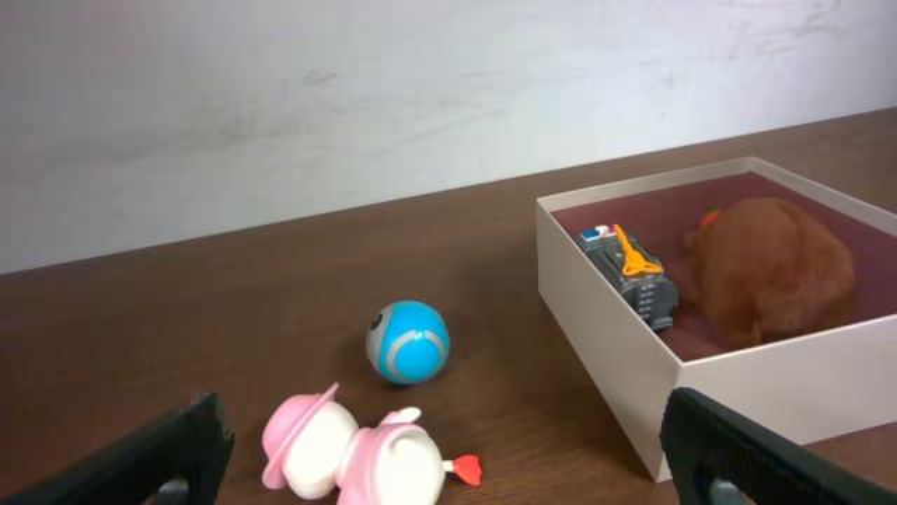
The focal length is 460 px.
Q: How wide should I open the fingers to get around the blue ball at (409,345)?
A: ~5.6 cm.
